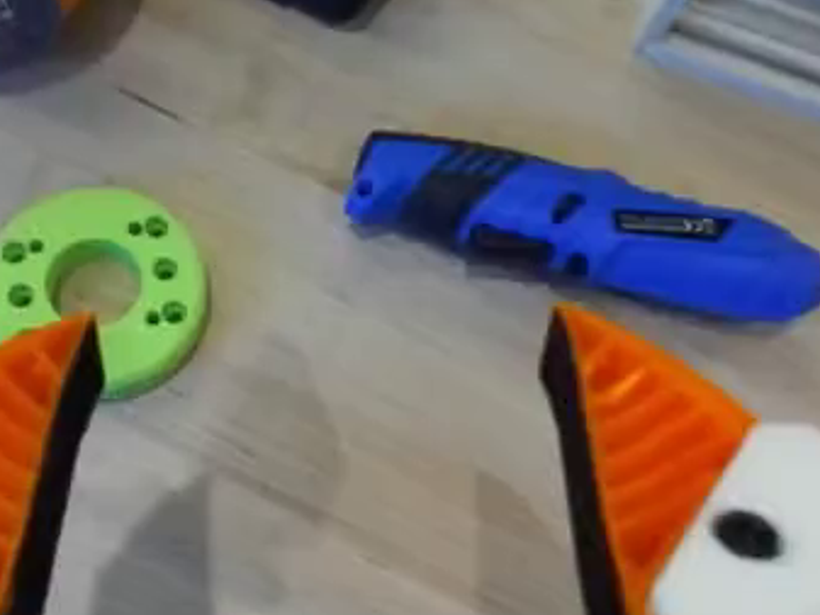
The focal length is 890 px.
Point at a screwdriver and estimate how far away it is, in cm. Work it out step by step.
Location: (585, 239)
Endpoints: (595, 287), (621, 176)
Span in the image = sqrt((621 - 595)^2 + (287 - 176)^2) = 114 px
Actual span: about 4.8 cm
Depth = focal length * actual span / span in the image = 890 * 4.8 / 114 = 37.5 cm
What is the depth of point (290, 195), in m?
0.401
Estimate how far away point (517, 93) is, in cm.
43.4
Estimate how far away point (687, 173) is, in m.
0.426
